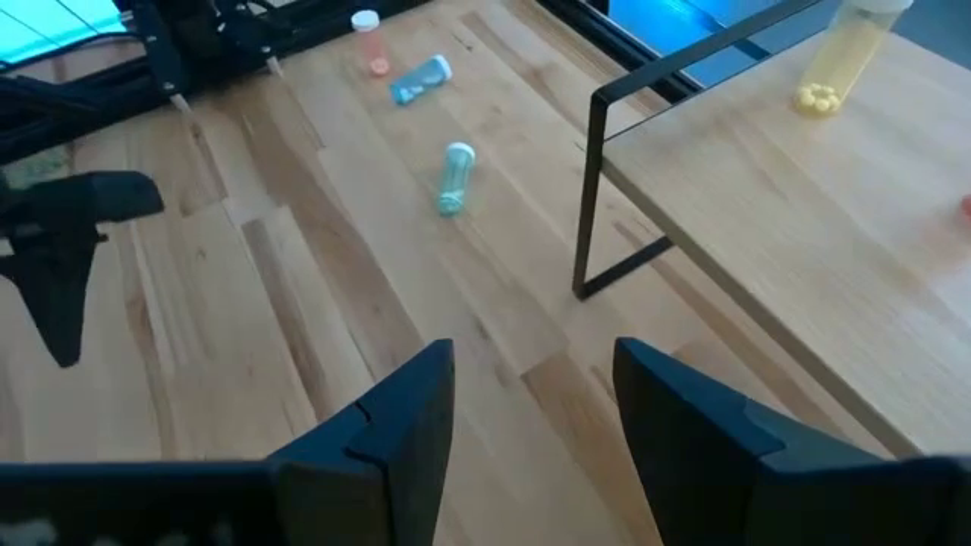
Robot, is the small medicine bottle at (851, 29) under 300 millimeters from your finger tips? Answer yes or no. yes
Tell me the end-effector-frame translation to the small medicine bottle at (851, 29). 148 millimeters to the right, 81 millimeters up, 147 millimeters forward
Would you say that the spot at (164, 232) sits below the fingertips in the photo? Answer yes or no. no
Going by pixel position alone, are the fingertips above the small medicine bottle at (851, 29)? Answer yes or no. no
